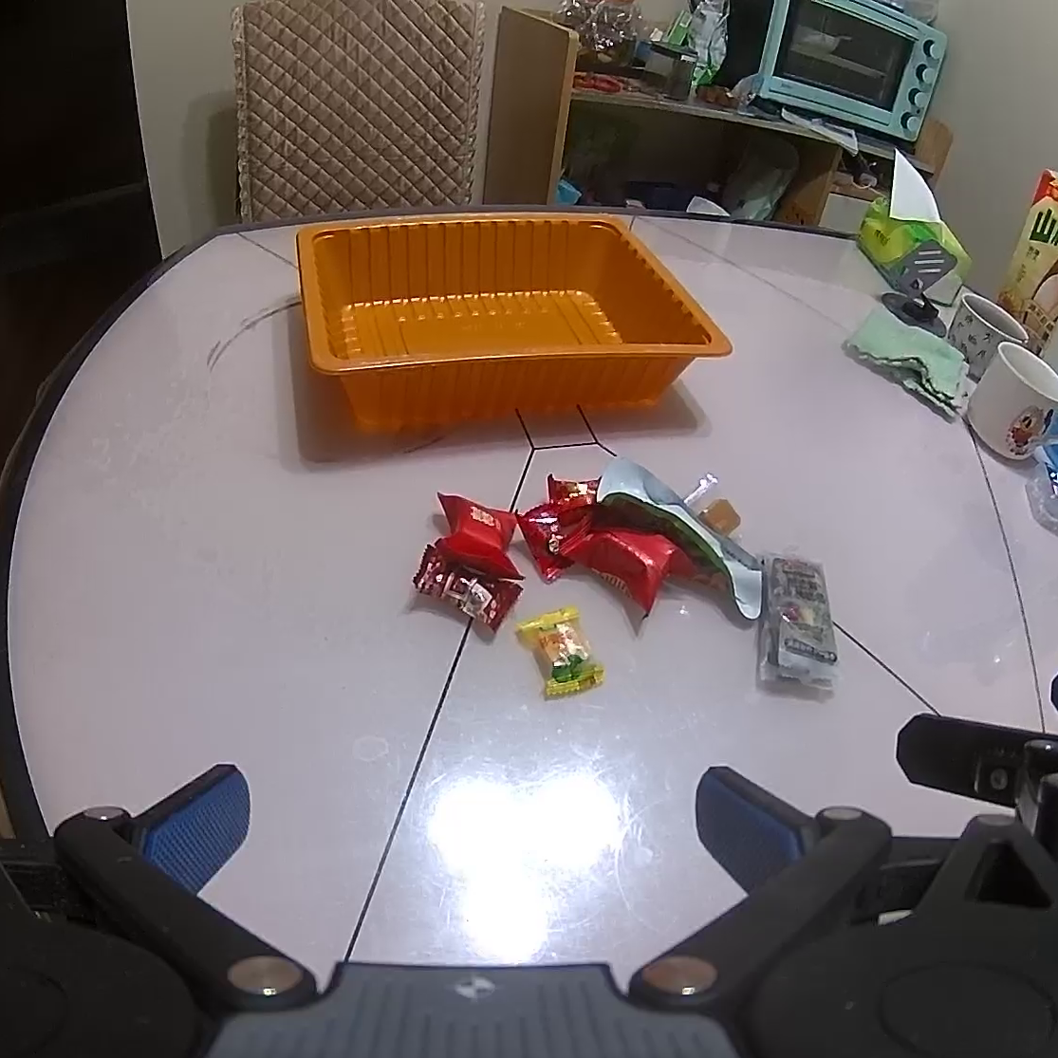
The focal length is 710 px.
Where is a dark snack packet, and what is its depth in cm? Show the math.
Location: (483, 597)
Edge pixels: (420, 562), (509, 609)
Apparent size = sqrt((509 - 420)**2 + (609 - 562)**2) = 101 px
True size ~ 5.3 cm
Depth = focal length * true size / apparent size = 710 * 5.3 / 101 = 37.3 cm
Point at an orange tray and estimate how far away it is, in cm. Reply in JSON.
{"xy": [441, 319], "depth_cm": 53.7}
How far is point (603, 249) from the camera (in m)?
0.550
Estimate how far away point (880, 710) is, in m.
0.356
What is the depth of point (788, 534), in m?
0.429
